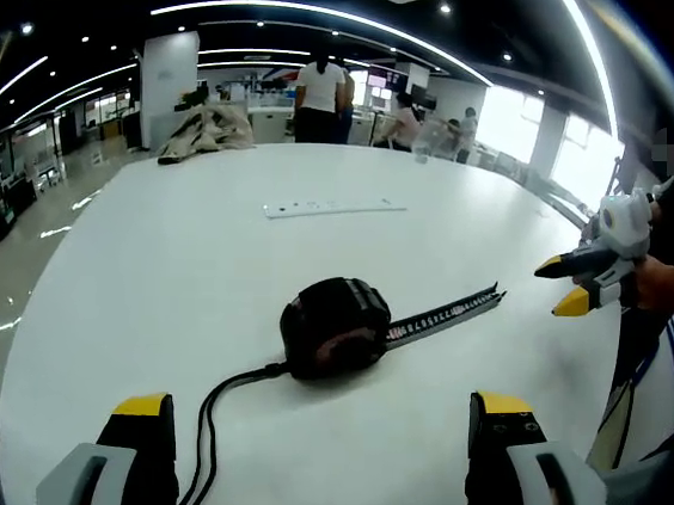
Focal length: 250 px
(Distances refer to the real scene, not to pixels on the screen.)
The estimated distance from the point at (421,131) to the point at (214,202) is 314.5 cm.
The Euclidean distance from the point at (482,246) to the point at (191,151) measures 89.8 cm.
The point at (421,131) is at a depth of 289.2 cm.
From the viewpoint of this photo, the point at (222,475) is 11.5 cm away.
From the look of it, the point at (159,383) is 16.2 cm from the camera.
Between the point at (214,202) and the point at (191,151), the one lying at greater depth is the point at (191,151).
